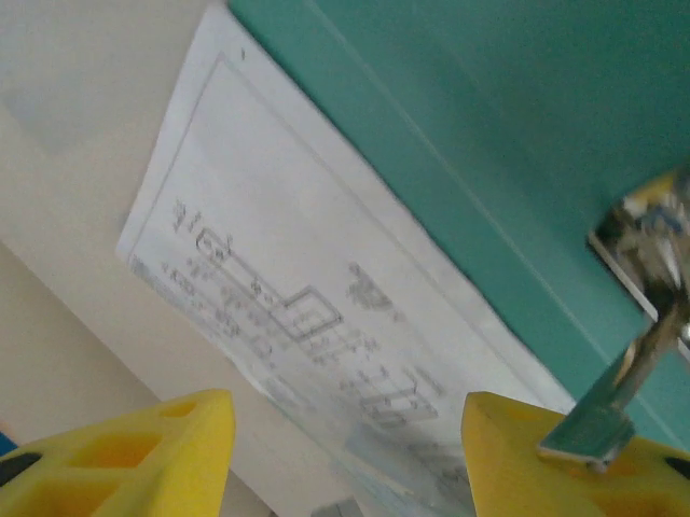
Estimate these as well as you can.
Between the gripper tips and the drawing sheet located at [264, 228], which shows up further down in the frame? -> The gripper tips
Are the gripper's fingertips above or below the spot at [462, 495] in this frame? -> Above
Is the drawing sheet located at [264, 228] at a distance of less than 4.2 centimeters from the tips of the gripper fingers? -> No
